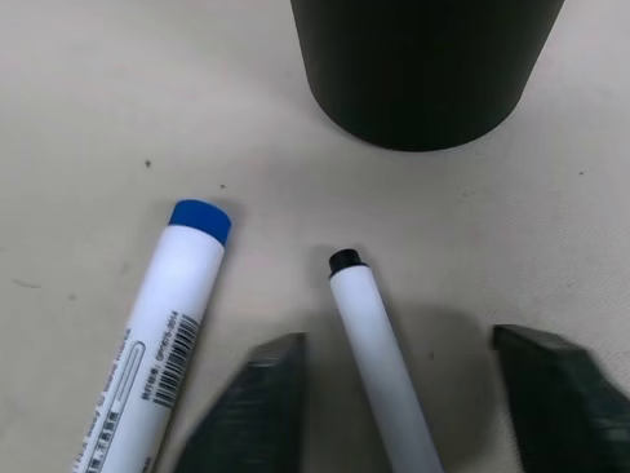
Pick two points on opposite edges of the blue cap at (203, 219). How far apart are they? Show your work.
Physical span ≈ 1.3 cm
Endpoints: (175, 208), (229, 229)
Apparent span = sqrt((229 - 175)^2 + (229 - 208)^2) = 58 px
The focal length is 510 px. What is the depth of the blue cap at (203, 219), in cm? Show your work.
Depth = focal length * physical span / apparent span = 510 * 1.3 / 58 = 11.4 cm
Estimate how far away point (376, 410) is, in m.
0.10
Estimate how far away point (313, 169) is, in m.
0.13
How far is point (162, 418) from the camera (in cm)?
10.2
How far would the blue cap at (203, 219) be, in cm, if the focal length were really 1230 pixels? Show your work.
Depth = focal length * physical span / apparent span = 1230 * 1.3 / 58 = 27.6 cm
